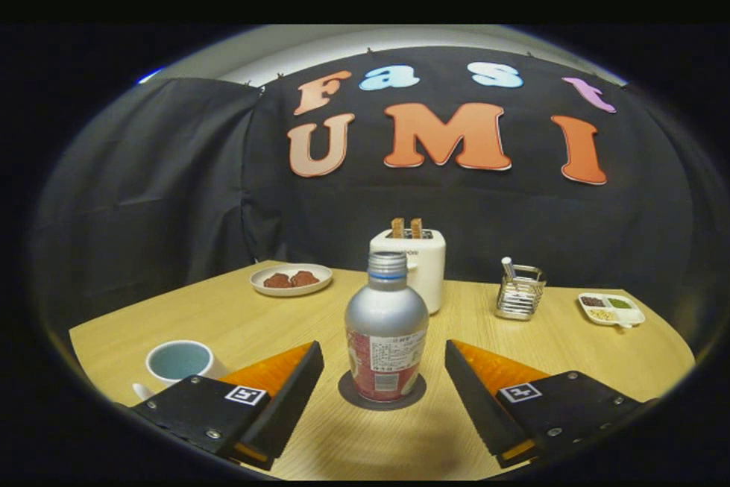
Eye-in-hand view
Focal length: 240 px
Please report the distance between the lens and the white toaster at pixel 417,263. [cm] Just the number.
40.2
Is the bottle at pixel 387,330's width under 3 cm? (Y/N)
N
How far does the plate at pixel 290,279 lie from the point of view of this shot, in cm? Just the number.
58.6
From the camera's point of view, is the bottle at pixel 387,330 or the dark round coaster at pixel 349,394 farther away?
dark round coaster
